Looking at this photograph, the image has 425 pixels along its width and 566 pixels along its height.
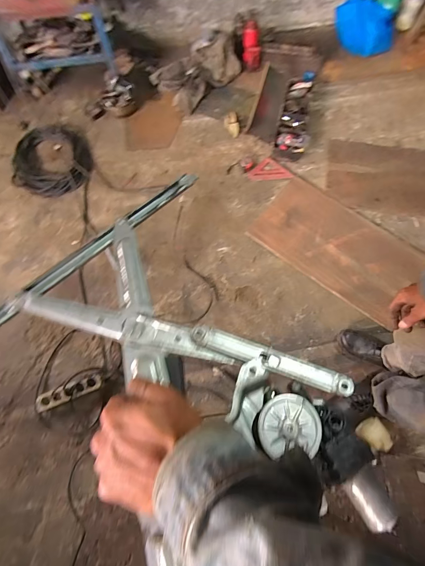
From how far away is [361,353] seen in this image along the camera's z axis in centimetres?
113.2

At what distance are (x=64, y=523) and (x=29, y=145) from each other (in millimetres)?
1717

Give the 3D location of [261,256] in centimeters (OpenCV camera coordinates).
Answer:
(22.4, -11.7, 137.4)

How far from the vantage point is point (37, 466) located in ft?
3.597

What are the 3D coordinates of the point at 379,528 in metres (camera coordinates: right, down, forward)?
(0.142, 0.209, 0.251)

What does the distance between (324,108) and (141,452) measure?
6.506ft

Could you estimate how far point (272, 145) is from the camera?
154.0 centimetres

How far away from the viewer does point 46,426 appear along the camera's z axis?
1.137 meters

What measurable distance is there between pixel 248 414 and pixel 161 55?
2346 millimetres

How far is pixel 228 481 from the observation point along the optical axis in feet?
0.685

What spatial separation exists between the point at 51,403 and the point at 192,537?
1.155 metres

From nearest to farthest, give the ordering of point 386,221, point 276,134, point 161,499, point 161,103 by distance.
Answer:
1. point 161,499
2. point 386,221
3. point 276,134
4. point 161,103

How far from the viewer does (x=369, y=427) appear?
28.5 cm

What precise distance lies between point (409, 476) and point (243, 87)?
208.5 cm

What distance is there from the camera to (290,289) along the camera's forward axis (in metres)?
1.313

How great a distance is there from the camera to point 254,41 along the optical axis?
1791 millimetres

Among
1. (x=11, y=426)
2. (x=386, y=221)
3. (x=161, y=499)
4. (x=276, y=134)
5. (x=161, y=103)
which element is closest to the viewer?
(x=161, y=499)

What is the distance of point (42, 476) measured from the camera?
108.3 centimetres

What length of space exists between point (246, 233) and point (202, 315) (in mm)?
447

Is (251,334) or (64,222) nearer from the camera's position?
(251,334)

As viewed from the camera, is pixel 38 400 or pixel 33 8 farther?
pixel 33 8

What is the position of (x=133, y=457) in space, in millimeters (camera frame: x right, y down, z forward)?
(-64, 142, 245)
